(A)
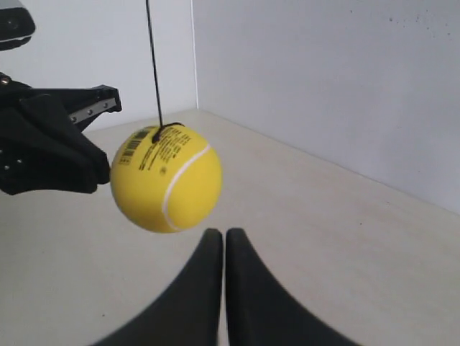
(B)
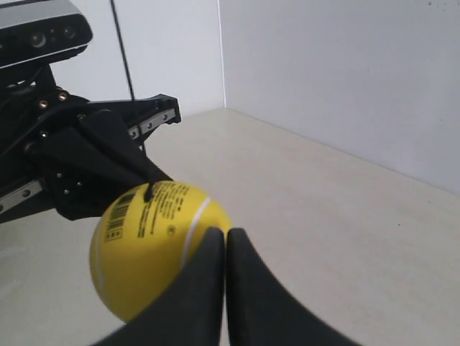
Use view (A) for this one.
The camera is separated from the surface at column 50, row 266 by 45.3 centimeters.
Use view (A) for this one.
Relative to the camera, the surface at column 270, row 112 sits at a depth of 81.3 centimeters.
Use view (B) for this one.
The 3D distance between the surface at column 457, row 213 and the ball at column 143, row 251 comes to 53.0 centimeters.
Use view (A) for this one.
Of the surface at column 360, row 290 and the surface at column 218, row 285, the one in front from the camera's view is the surface at column 218, row 285.
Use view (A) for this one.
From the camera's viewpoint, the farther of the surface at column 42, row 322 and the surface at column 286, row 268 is the surface at column 286, row 268.
